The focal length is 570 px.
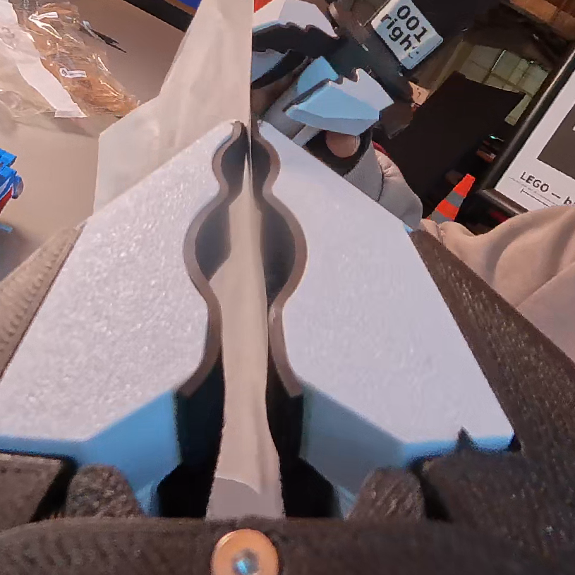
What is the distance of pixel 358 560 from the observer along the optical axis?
0.187 ft

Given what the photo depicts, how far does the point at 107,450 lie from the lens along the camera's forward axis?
68 millimetres

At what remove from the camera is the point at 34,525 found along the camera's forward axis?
0.189 ft

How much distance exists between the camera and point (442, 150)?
131.7cm

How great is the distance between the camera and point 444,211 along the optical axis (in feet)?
8.654

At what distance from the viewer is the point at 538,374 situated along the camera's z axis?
0.078 m

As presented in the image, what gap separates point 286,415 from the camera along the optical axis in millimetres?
79

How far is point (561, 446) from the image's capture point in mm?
71

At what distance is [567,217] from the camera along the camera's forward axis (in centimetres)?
46.7
